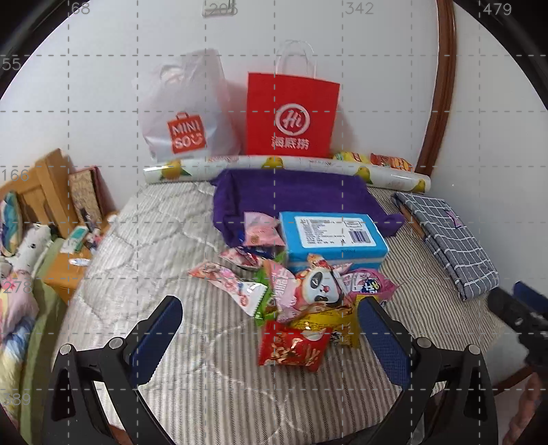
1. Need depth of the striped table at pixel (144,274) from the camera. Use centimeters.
27.9
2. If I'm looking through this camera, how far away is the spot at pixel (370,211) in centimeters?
42.4
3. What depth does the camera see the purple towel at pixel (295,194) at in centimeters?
46.9
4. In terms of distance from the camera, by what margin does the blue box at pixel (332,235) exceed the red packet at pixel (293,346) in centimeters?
9.4
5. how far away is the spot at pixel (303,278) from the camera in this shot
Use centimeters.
19.5
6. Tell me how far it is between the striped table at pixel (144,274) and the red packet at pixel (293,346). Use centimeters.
24.0
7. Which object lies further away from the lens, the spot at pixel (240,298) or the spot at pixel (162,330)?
spot at pixel (240,298)
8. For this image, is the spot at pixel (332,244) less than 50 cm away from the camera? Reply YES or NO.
YES.
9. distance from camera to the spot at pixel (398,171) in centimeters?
53.6
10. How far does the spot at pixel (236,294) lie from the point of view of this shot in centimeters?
24.7
